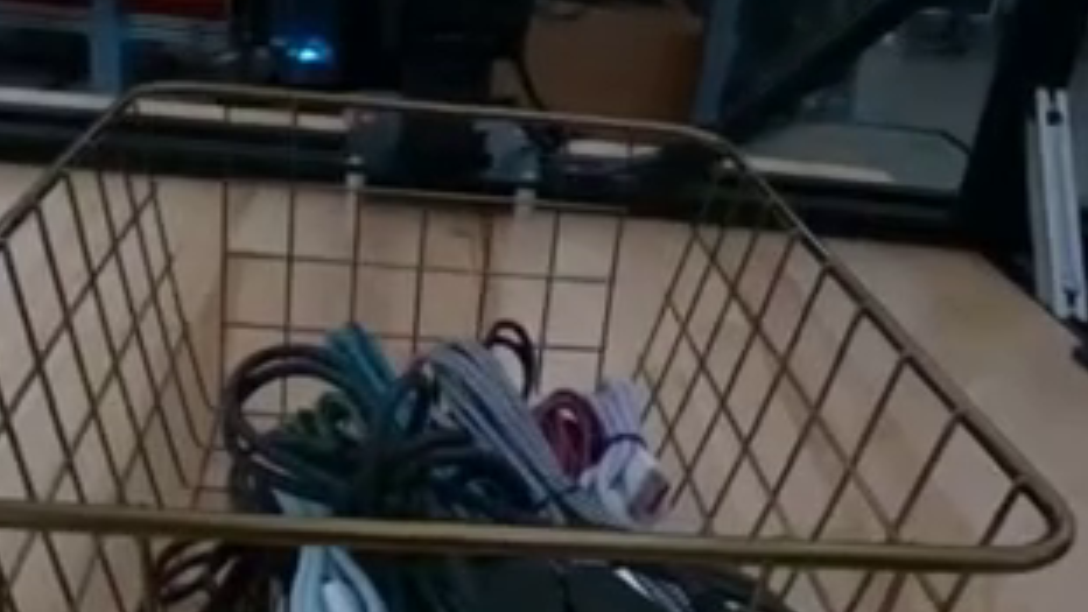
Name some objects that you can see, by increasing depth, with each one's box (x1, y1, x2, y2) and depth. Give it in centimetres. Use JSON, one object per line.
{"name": "bundled cable", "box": [581, 381, 668, 528], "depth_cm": 39.6}
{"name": "bundled cable", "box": [535, 388, 605, 479], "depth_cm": 43.3}

